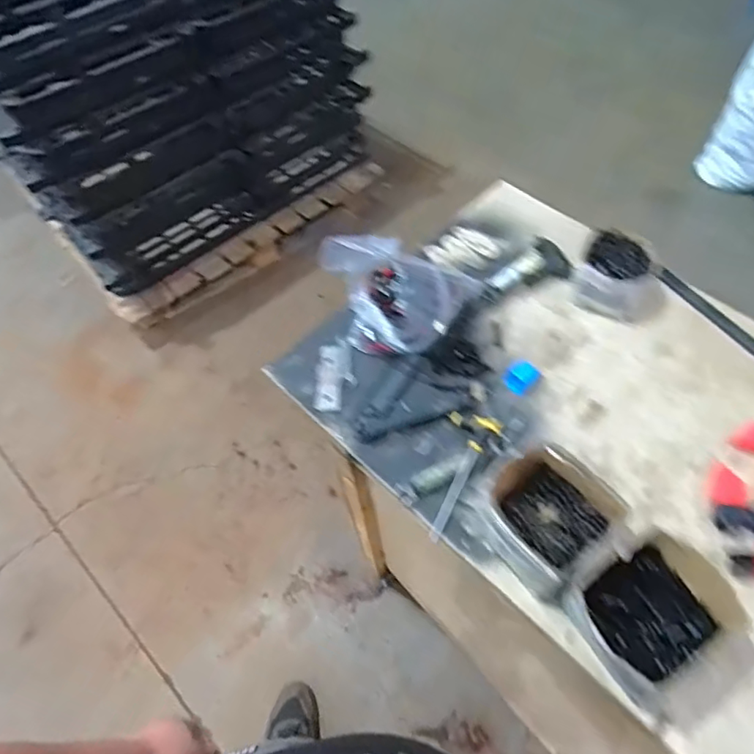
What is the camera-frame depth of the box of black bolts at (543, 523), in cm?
71.6
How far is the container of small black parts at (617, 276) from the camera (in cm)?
96.0
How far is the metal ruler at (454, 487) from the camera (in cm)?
77.7
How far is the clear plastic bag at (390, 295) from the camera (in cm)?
93.6
